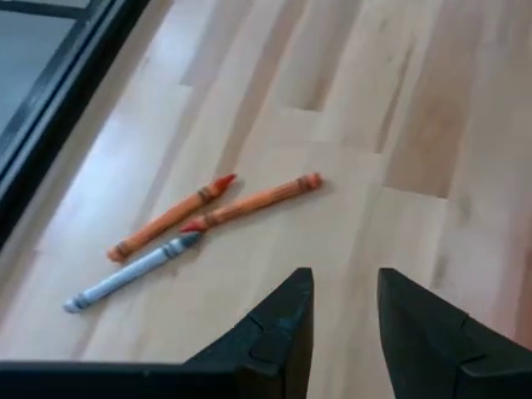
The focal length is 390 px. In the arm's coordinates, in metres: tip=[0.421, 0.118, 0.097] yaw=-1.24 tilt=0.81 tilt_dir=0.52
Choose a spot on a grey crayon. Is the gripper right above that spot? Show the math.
Grey crayon: pixel (148, 263)
Going straight down, the gripper lands at: (373, 342)
Error right in the image ~ -0.131 m
Error up in the image ~ 0.049 m
Image right, in the arm's axes = (cos(yaw), sin(yaw)) = (cos(-1.24), sin(-1.24)) = (0.325, -0.946)
Image up, in the arm's axes = (-sin(yaw), cos(yaw)) = (0.946, 0.325)
Move = error right * image right + error up * image up = -0.131 * (0.325, -0.946) + 0.049 * (0.946, 0.325) = (0.004, 0.140) m
Target = tip + move = (0.421, 0.118) + (0.004, 0.140) = (0.425, 0.258) m
Distance to move = sqrt(0.004**2 + 0.140**2) = 0.140 m
Lined up (within 0.02 m)? 0.140 >= 0.02, so no
